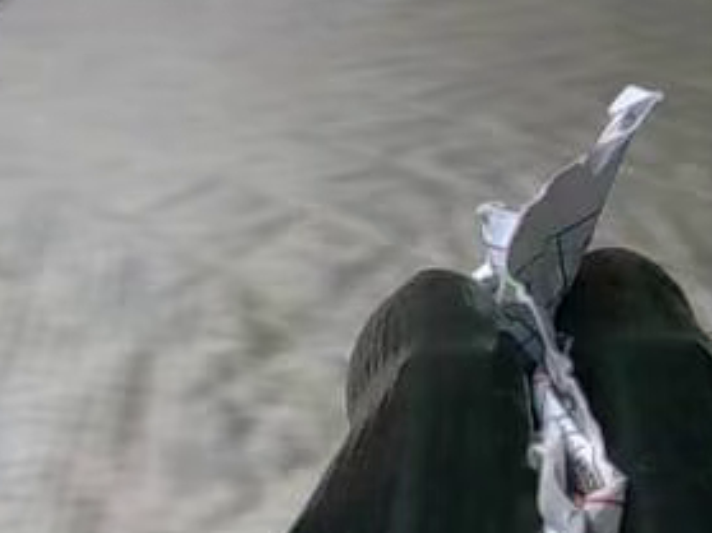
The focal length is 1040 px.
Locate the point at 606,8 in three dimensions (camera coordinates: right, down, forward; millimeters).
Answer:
(253, -261, 1025)

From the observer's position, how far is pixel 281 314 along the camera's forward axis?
26.97 inches

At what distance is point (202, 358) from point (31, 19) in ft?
1.95

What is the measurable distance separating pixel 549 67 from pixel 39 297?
48.5cm

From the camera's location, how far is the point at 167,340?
0.67 metres

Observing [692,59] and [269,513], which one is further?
[692,59]

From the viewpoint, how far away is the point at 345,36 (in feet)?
3.33

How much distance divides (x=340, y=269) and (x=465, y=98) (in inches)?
10.06

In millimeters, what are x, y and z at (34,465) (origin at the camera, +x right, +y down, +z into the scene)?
(-178, 111, 600)

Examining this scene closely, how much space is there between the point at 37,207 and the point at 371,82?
0.31 metres

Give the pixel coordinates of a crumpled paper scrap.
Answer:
[557, 230]

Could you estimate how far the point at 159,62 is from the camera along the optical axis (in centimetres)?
99.6

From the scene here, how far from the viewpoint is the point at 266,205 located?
31.10 inches

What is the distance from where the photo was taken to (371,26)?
3.370ft

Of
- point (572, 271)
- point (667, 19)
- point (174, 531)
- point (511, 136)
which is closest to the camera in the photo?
point (572, 271)

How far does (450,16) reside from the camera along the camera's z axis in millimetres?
1038

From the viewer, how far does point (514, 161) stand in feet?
2.66

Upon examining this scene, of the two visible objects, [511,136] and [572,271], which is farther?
[511,136]
